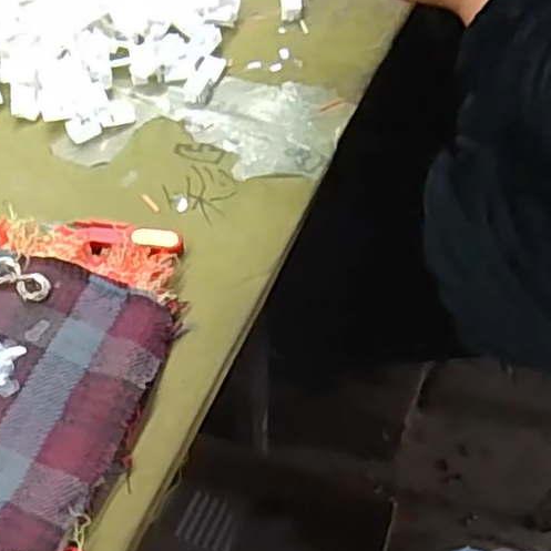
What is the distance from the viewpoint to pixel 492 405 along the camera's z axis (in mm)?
1293

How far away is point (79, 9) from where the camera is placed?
0.663 meters

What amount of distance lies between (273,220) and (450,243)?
24.4 centimetres

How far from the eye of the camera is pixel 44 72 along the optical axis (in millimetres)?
620

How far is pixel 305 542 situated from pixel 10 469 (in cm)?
79.0

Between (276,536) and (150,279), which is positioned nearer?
(150,279)

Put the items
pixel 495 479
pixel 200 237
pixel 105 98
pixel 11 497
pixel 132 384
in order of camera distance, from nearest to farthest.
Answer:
pixel 11 497 → pixel 132 384 → pixel 200 237 → pixel 105 98 → pixel 495 479

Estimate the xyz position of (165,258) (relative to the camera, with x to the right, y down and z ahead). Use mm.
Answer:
(-77, -10, 496)

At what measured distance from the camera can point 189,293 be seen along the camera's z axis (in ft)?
1.623

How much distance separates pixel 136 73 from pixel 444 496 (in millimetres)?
863

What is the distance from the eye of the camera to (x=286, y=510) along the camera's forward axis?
3.647 ft

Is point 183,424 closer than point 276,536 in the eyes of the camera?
Yes

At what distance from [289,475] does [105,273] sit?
746 mm

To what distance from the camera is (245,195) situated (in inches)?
21.74

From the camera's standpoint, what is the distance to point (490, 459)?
1.267 meters

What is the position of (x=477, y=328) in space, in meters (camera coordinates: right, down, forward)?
(0.202, 0.058, 0.751)

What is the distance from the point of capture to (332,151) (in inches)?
23.14

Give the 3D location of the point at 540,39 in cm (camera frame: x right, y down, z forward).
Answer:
(18.8, -16.6, 56.6)

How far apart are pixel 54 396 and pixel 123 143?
250mm

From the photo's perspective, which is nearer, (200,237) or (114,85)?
(200,237)

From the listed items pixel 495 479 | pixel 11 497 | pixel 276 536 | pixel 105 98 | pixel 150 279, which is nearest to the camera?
pixel 11 497

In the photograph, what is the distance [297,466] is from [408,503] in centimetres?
20.3

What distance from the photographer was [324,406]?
3.809 feet
